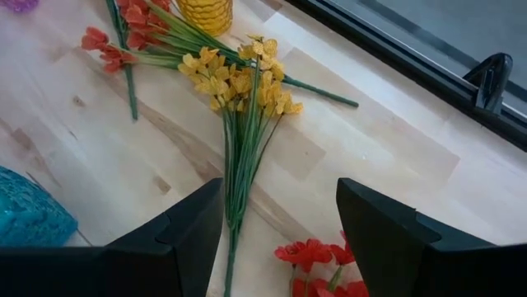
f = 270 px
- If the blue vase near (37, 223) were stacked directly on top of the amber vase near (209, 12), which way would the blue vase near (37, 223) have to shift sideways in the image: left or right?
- Right.
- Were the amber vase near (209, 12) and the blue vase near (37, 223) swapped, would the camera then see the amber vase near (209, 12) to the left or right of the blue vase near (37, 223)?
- Left.
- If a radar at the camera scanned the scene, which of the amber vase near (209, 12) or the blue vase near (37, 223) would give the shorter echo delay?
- The blue vase.
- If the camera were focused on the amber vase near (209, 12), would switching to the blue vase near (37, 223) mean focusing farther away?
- No.
